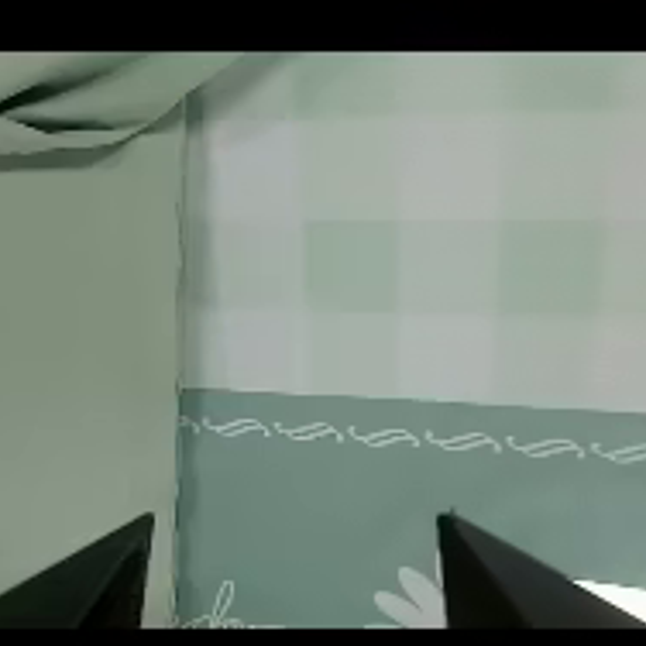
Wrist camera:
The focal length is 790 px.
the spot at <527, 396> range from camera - 344 mm
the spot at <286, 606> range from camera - 404 mm
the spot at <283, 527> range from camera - 389 mm
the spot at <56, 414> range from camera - 393 mm
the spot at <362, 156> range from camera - 326 mm
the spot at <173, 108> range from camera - 334 mm
